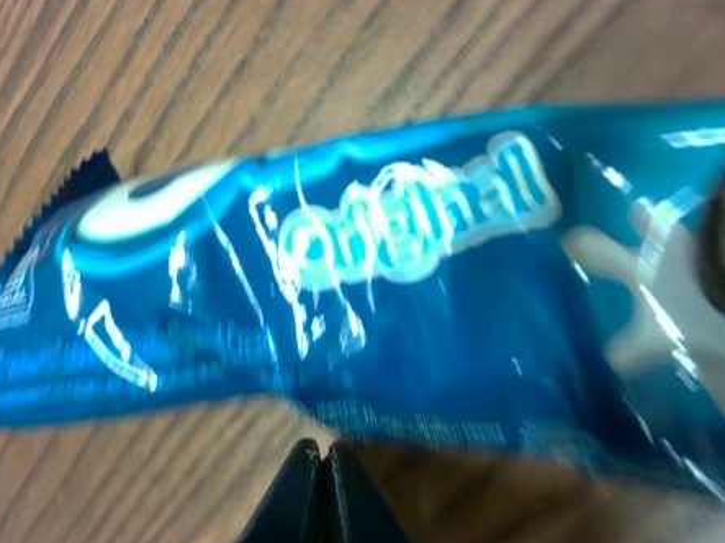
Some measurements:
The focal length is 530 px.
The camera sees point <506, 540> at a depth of 3.8 in.
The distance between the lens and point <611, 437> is 2.9 in.
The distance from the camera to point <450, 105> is 3.9 in.
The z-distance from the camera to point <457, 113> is 3.8 in.
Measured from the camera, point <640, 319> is 2.9 in away.
